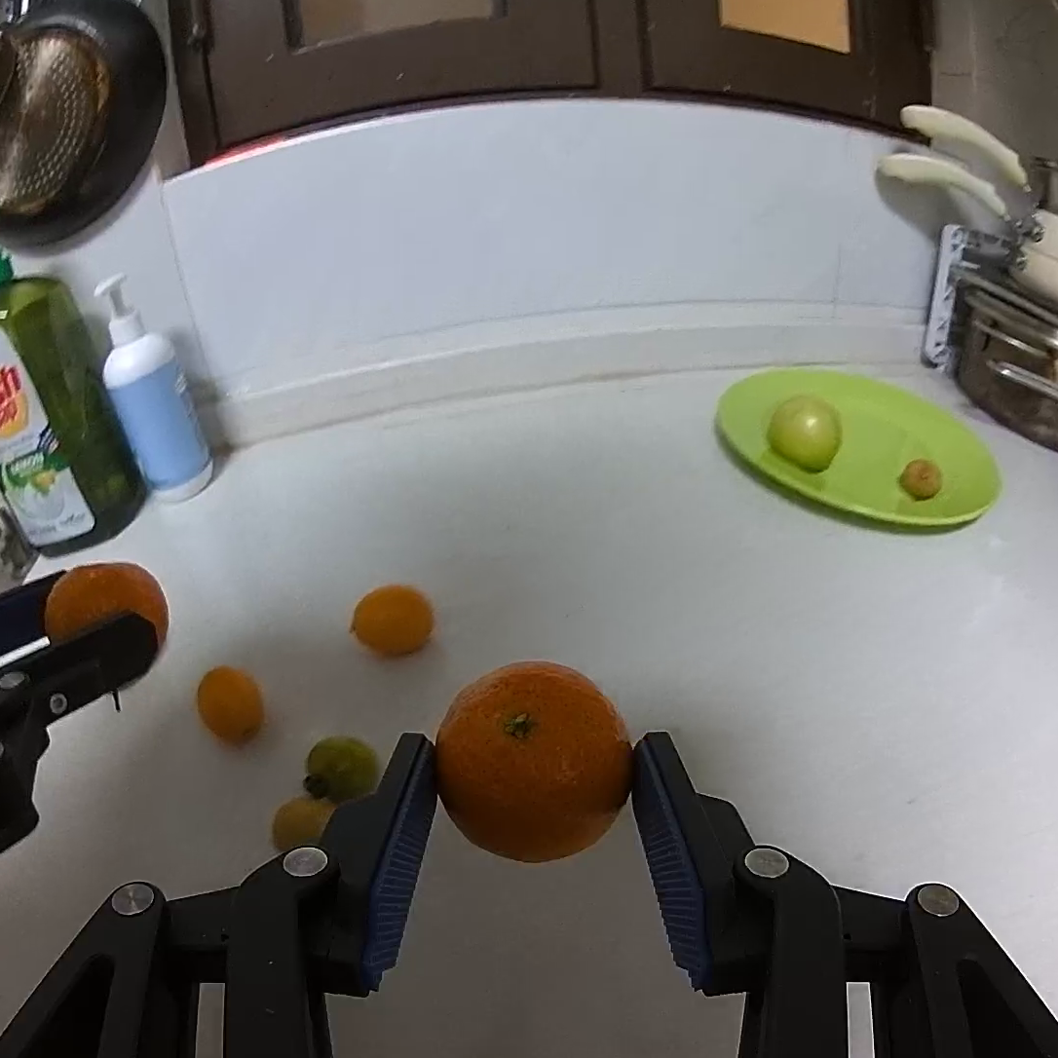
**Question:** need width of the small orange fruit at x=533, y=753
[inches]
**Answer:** About 1.5 in.

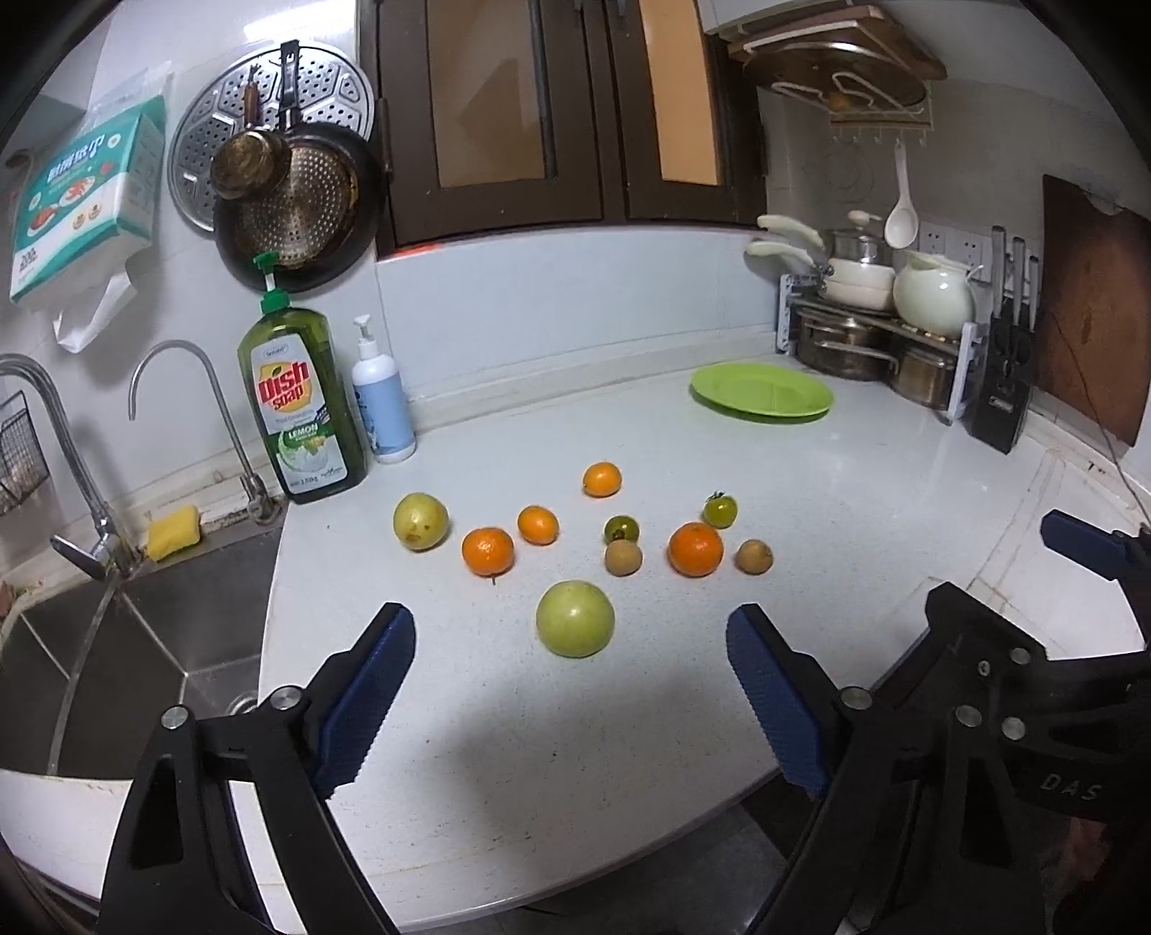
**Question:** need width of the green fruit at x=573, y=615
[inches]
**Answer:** About 1.9 in.

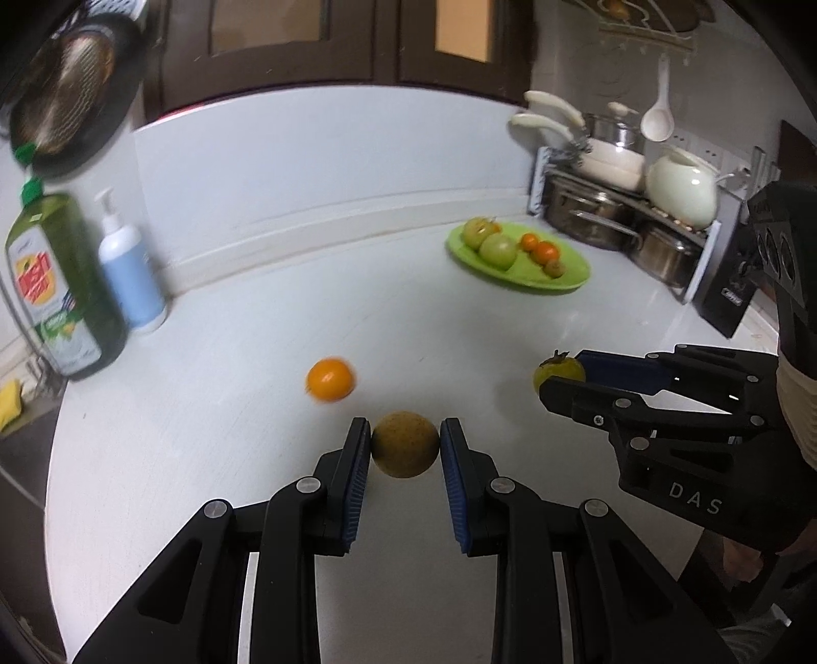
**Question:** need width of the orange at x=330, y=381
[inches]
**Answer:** About 1.4 in.

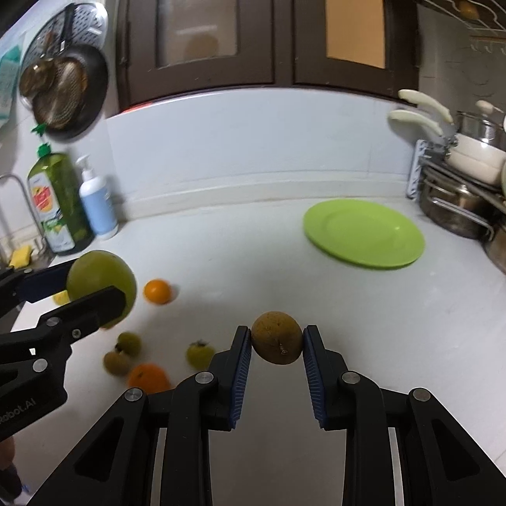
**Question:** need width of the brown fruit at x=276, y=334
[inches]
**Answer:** About 1.0 in.

